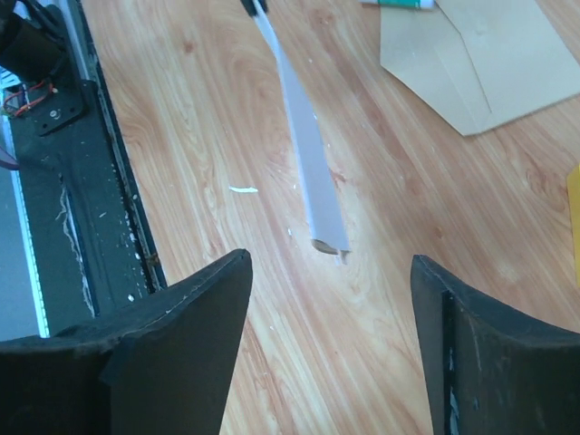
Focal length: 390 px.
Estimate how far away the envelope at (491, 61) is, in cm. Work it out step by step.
Real size: about 16.5 cm
Edges: (396, 76), (568, 50)
Apparent size = sqrt((568 - 396)^2 + (76 - 50)^2) = 174 px
Depth = focal length * real size / apparent size = 390 * 16.5 / 174 = 37.0 cm
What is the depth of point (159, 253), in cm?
40.4
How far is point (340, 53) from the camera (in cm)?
42.4
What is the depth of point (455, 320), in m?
0.089
